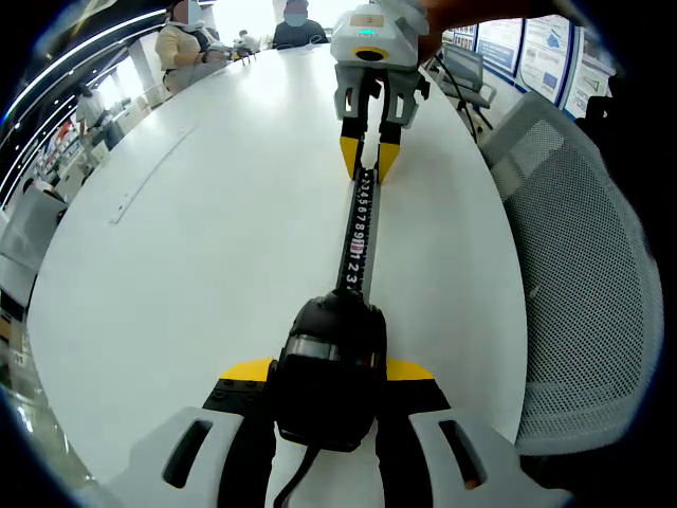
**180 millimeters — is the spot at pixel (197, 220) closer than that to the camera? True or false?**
false

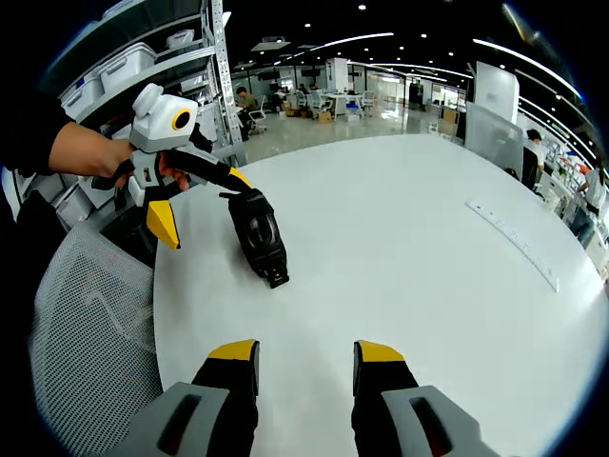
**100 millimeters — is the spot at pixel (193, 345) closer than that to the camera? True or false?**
false

